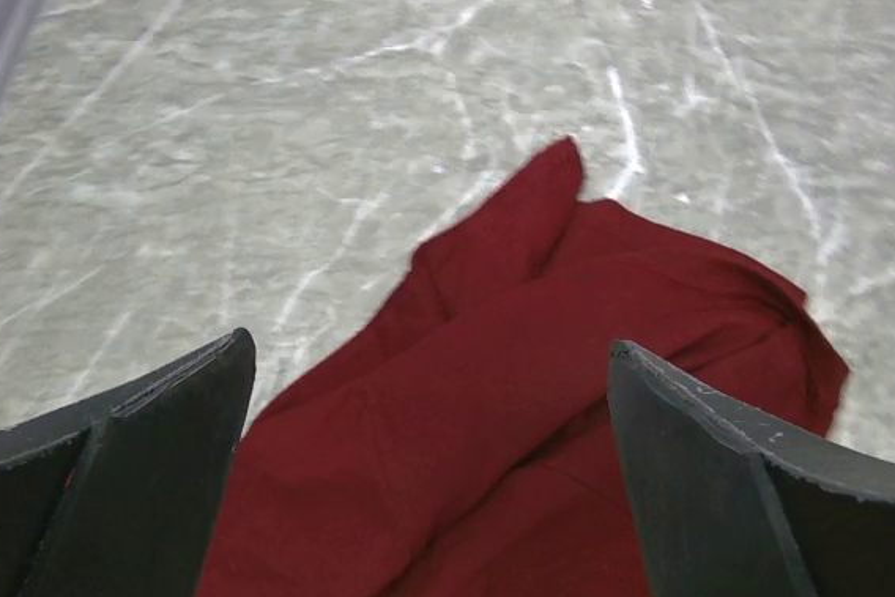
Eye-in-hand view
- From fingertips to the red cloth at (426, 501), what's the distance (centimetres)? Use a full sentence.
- The separation between the fingertips and the red cloth at (426, 501) measures 17.0 centimetres.
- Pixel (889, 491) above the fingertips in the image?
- No.
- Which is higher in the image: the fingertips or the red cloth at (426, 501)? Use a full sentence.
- In the image, the fingertips appear higher than the red cloth at (426, 501).
